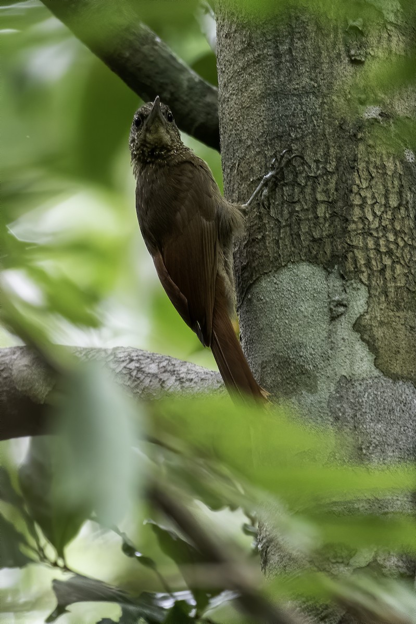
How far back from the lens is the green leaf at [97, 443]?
482 mm or so.
